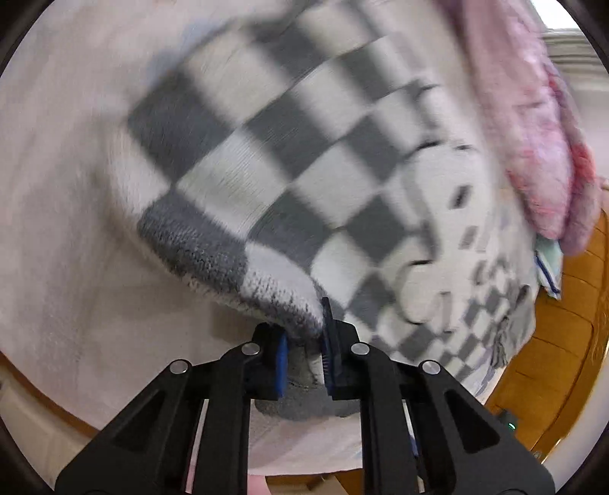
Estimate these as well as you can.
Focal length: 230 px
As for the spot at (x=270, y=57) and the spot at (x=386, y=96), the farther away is the spot at (x=386, y=96).
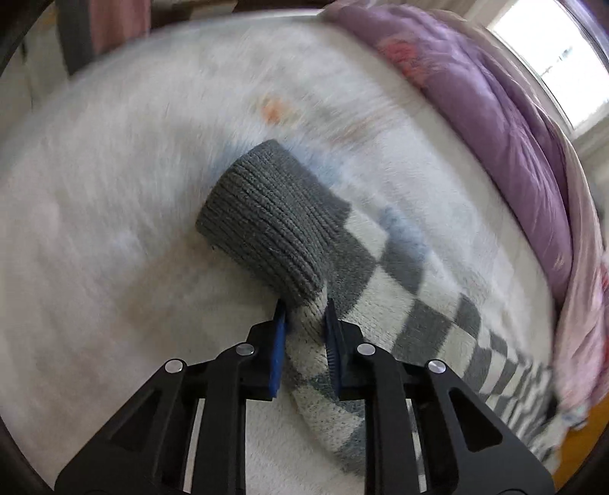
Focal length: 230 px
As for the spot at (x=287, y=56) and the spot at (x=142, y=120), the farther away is the spot at (x=287, y=56).
